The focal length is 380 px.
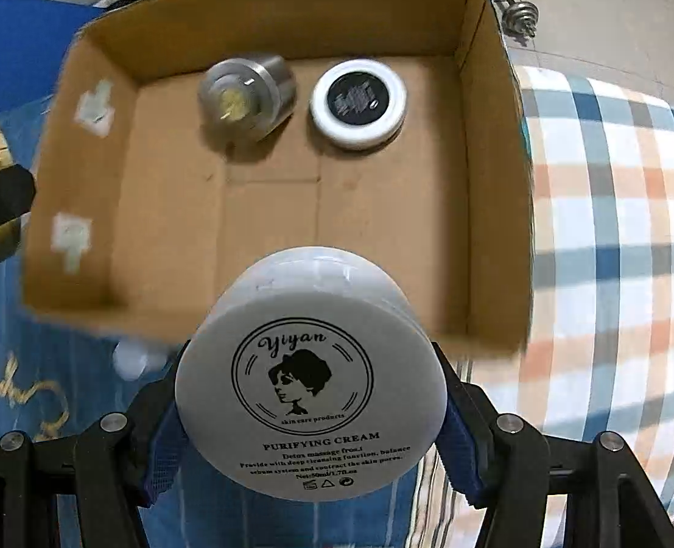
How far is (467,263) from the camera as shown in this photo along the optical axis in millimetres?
271

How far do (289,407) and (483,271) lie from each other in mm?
190

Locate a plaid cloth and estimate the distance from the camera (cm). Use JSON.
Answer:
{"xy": [631, 227], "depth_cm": 25.6}

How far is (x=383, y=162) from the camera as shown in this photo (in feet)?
0.928

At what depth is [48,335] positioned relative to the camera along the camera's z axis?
0.314 m

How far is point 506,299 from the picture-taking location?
192mm

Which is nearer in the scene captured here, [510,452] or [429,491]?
[510,452]

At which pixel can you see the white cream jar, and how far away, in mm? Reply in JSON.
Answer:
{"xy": [312, 385], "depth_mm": 83}

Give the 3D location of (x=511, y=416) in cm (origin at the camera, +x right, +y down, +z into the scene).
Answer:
(4.2, 3.5, 8.0)

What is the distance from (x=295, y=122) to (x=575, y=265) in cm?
26.2

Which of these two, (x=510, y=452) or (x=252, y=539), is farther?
(x=252, y=539)

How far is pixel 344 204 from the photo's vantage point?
0.285 metres

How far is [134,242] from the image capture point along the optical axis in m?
0.305

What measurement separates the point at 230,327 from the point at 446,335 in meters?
0.217

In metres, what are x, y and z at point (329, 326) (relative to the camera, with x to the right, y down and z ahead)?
(-0.002, 0.011, 0.079)

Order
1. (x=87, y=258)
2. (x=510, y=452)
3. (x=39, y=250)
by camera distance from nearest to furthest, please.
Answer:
(x=510, y=452) → (x=39, y=250) → (x=87, y=258)

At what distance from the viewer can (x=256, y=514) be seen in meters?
0.283

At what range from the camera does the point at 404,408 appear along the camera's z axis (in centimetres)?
8.5

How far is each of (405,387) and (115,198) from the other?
33.2cm
